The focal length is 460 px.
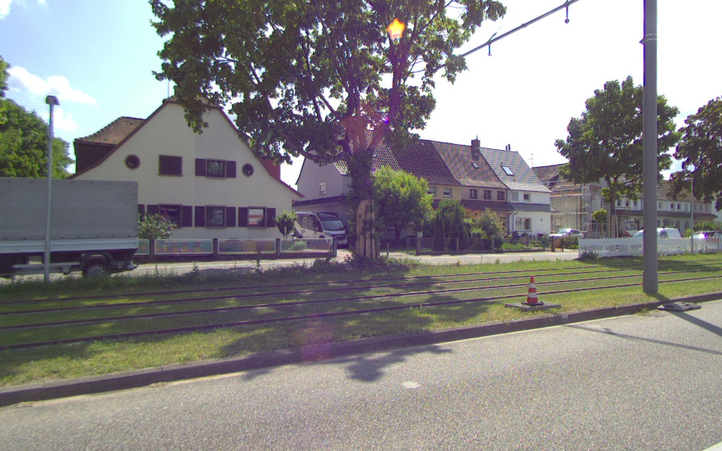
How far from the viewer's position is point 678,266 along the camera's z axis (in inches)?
693

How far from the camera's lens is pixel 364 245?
57.8 feet

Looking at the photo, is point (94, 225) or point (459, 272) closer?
point (94, 225)

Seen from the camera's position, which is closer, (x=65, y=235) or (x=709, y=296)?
(x=709, y=296)

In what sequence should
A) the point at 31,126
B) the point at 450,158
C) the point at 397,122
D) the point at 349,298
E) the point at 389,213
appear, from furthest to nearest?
the point at 450,158 → the point at 31,126 → the point at 389,213 → the point at 397,122 → the point at 349,298

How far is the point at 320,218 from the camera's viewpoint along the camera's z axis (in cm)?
3826

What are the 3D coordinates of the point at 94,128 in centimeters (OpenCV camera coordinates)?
(-1578, -552, 2721)

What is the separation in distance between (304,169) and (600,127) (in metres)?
25.9

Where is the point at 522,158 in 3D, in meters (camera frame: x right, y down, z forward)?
(18.72, -7.44, 53.28)

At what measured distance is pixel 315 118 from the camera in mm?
19016

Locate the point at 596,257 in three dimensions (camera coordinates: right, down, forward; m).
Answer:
(11.31, 1.47, 22.13)

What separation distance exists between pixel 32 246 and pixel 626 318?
45.4ft

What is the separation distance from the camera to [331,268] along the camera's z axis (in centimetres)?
1513

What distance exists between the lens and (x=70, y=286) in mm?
10959

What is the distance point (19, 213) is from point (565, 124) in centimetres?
2663

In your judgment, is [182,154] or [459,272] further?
[182,154]

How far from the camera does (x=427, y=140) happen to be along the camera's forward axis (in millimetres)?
47260

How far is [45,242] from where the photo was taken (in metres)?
12.1

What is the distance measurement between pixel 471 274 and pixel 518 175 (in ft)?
127

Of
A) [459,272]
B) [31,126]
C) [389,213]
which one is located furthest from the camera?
[31,126]

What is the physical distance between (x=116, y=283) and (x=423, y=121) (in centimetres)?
1289

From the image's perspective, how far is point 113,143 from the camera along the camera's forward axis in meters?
25.2

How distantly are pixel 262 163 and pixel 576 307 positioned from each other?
24132 mm
